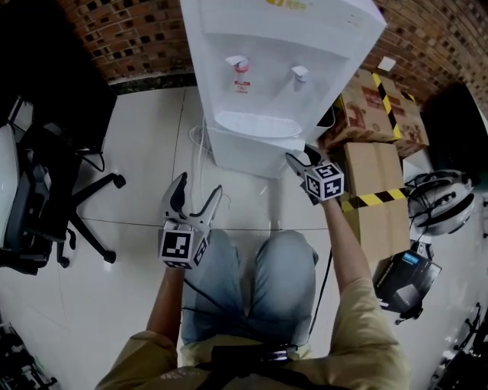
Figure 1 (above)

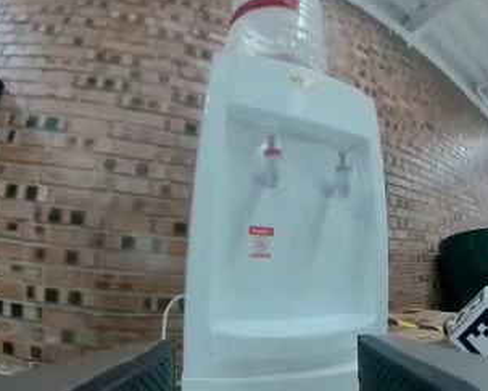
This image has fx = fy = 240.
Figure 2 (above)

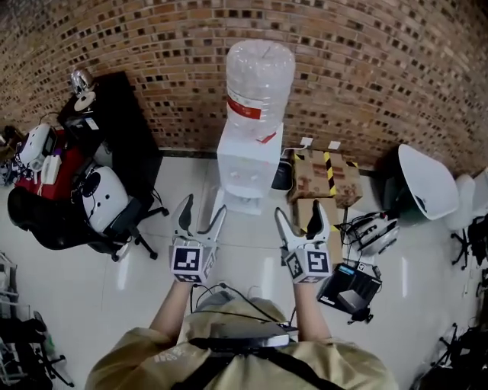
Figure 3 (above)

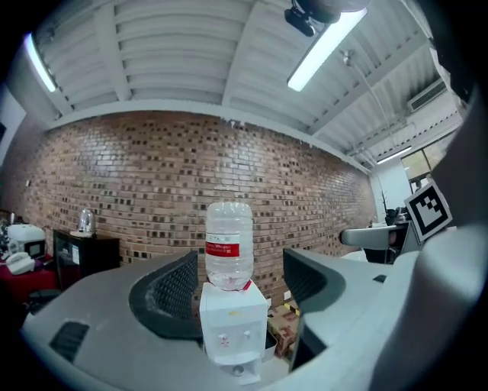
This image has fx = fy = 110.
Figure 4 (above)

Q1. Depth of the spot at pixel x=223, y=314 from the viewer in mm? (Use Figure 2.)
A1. Approximately 274 millimetres.

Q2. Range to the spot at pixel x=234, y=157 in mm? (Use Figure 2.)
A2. Approximately 327 millimetres.

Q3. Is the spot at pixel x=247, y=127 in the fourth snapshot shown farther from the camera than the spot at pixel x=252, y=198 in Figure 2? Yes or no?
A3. Yes.

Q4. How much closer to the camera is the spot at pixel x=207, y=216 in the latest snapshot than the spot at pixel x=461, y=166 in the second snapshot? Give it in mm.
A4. 1066 millimetres.

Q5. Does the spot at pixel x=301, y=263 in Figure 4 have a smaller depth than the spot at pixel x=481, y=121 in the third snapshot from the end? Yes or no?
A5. Yes.

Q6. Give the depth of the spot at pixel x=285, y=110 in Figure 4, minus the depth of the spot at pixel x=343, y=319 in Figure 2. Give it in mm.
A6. 1294 millimetres.

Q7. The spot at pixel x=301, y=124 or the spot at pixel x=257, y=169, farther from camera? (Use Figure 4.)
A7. The spot at pixel x=301, y=124.

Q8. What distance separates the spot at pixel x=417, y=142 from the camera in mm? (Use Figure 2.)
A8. Approximately 1382 millimetres.

